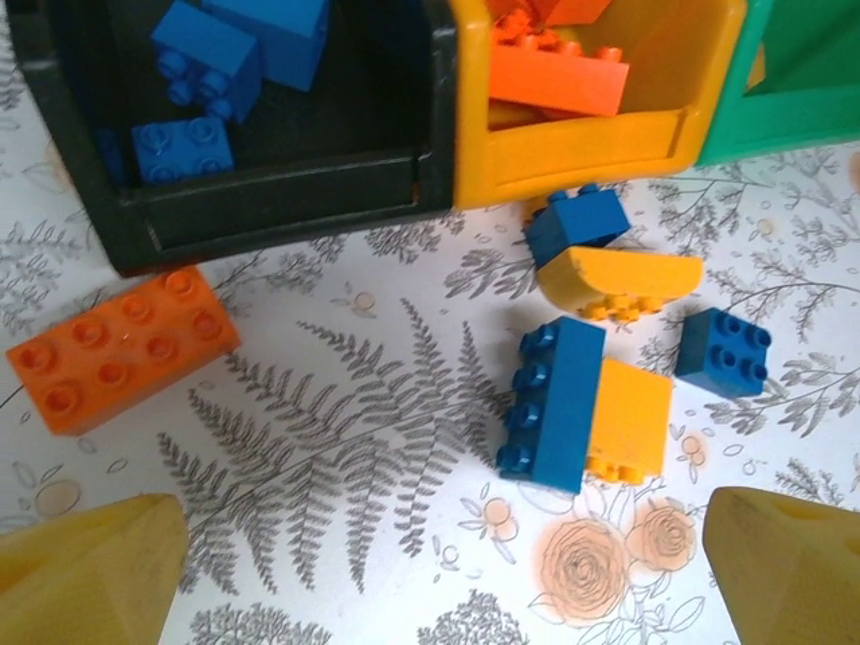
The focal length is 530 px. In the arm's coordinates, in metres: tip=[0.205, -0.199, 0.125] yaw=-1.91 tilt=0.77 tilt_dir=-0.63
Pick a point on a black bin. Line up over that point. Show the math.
Black bin: pixel (269, 202)
Where the gripper would land: (363, 494)
Error right in the picture ≈ -0.040 m
Error up in the picture ≈ 0.095 m
Picture right, in the arm's axes = (cos(yaw), sin(yaw)) = (cos(-1.91), sin(-1.91)) = (-0.333, -0.943)
Picture up, in the arm's axes = (-sin(yaw), cos(yaw)) = (0.943, -0.333)
Move = error right · picture right + error up · picture up = -0.040 · (-0.333, -0.943) + 0.095 · (0.943, -0.333) = (0.103, 0.006) m
Goal = tip + move = (0.205, -0.199) + (0.103, 0.006) = (0.308, -0.193) m
Distance to move = √(0.103² + 0.006²) = 0.103 m
Lined up to begin with (within 0.02 m)? 0.103 ≥ 0.02, so no
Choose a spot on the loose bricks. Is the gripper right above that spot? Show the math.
Loose bricks: pixel (551, 403)
Where the gripper would land: (363, 494)
Error right in the picture ≈ 0.063 m
Error up in the picture ≈ 0.031 m
Picture right, in the arm's axes = (cos(yaw), sin(yaw)) = (cos(-1.91), sin(-1.91)) = (-0.333, -0.943)
Picture up, in the arm's axes = (-sin(yaw), cos(yaw)) = (0.943, -0.333)
Move = error right · picture right + error up · picture up = 0.063 · (-0.333, -0.943) + 0.031 · (0.943, -0.333) = (0.008, -0.070) m
Goal = tip + move = (0.205, -0.199) + (0.008, -0.070) = (0.213, -0.269) m
Distance to move = √(0.008² + (-0.070)²) = 0.070 m
Lined up (within 0.02 m)? 0.070 ≥ 0.02, so no
